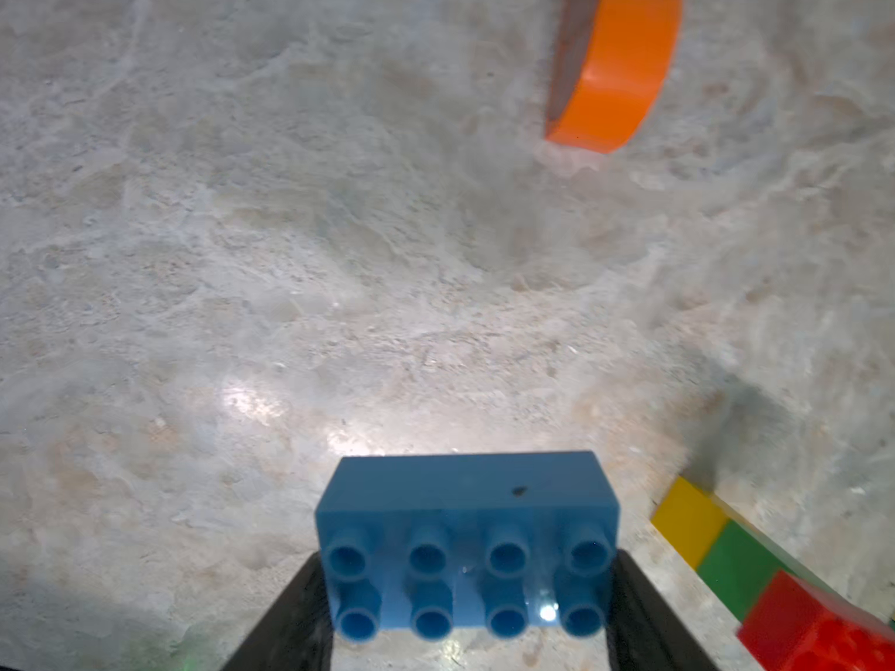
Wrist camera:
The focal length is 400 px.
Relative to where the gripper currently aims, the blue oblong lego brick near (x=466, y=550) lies 1 mm left and 15 mm up.
